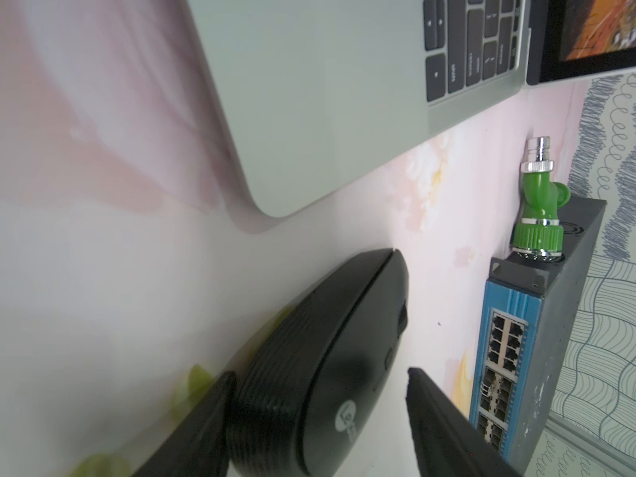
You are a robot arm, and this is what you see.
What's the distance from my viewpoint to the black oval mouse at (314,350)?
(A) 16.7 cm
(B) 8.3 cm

B

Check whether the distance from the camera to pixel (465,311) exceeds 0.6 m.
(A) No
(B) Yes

A

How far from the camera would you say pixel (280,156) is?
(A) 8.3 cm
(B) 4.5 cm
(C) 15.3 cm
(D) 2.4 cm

A

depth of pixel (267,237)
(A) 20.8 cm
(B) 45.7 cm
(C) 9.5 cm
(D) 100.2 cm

C

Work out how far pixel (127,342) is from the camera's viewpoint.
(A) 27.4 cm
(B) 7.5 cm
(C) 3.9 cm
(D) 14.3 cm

B

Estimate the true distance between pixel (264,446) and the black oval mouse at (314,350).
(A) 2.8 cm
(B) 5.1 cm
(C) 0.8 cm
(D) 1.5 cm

A

